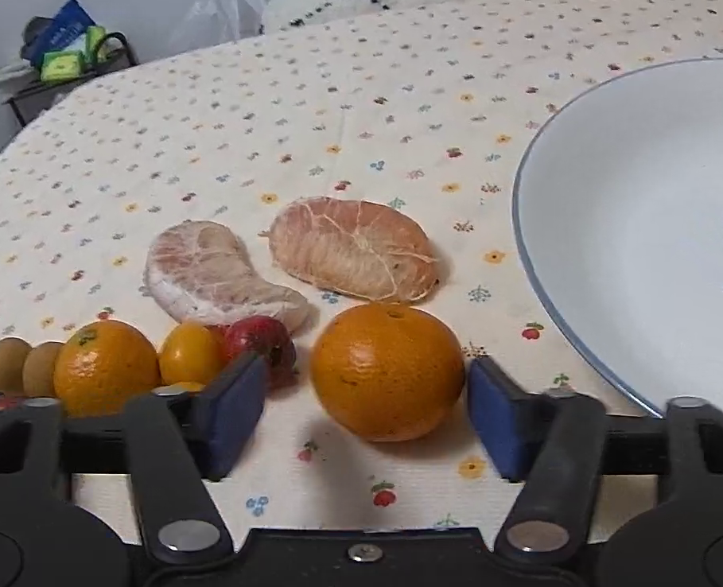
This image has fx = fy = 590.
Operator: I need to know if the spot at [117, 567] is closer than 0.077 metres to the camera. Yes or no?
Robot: yes
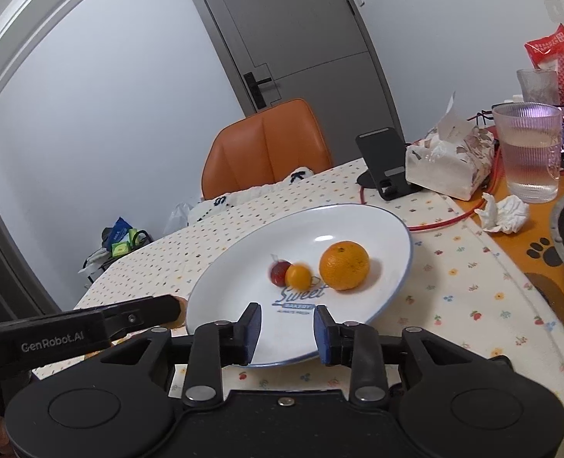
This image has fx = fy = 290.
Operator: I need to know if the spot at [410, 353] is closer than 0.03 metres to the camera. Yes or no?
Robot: no
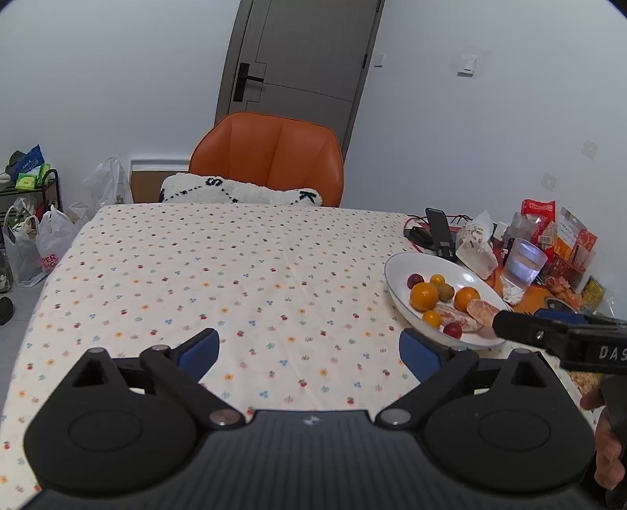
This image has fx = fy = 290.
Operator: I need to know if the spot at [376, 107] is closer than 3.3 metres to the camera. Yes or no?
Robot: yes
